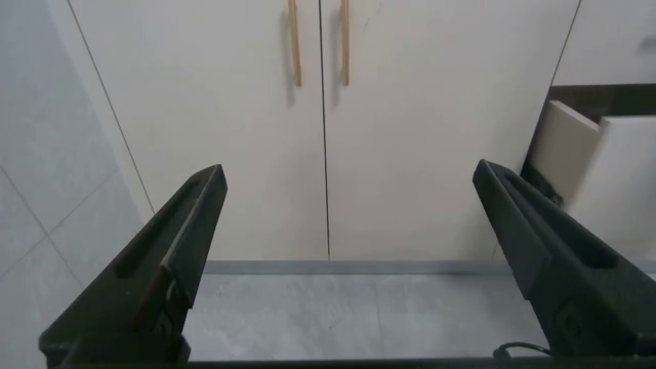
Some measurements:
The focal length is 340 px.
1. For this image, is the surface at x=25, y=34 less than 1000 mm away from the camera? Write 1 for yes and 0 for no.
1
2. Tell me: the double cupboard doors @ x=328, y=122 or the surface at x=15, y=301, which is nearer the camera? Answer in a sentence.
For the double cupboard doors @ x=328, y=122 versus the surface at x=15, y=301, closer to the camera is the surface at x=15, y=301.
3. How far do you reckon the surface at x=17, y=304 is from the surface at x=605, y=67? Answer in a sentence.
From the surface at x=17, y=304 to the surface at x=605, y=67 it is 969 mm.
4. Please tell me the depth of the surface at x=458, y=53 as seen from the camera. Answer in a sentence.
Along the camera's viewing axis, the surface at x=458, y=53 is 542 mm out.
